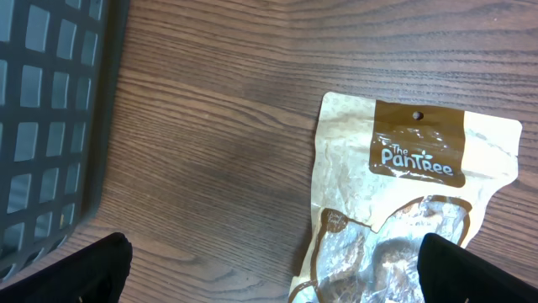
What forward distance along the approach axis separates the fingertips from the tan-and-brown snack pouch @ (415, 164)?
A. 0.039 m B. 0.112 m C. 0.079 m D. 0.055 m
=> B
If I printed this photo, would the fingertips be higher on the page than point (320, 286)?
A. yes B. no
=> A
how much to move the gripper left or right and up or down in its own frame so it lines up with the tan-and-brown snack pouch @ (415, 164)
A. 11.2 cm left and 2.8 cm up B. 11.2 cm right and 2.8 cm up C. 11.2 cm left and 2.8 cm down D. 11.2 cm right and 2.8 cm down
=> D
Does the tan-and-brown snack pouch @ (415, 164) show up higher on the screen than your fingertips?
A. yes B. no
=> A
